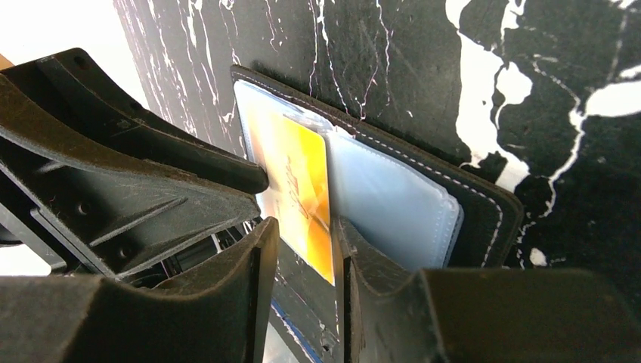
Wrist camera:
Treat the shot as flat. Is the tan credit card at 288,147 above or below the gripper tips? above
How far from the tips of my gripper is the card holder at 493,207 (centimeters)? 8.6
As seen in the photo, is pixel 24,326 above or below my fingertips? below
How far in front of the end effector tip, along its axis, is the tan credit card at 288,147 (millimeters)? 28
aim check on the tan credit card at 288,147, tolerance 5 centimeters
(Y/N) Y
